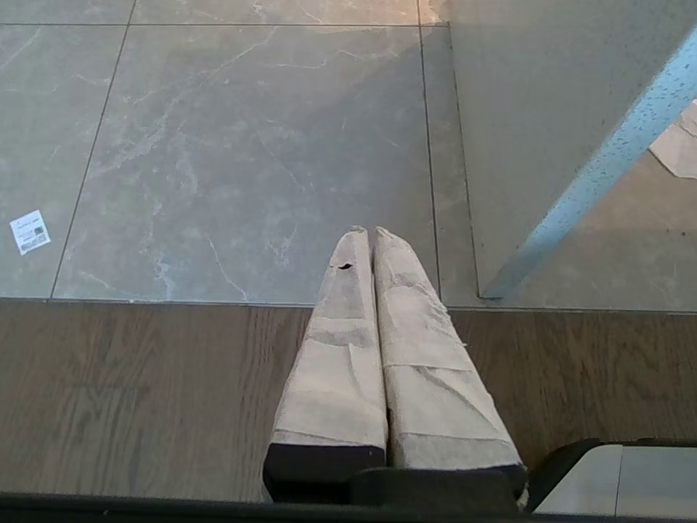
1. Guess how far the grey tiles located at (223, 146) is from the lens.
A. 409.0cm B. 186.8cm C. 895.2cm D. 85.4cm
D.
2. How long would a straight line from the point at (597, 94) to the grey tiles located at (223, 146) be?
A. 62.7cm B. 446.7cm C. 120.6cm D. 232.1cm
A.
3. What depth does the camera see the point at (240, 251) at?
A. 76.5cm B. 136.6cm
A.
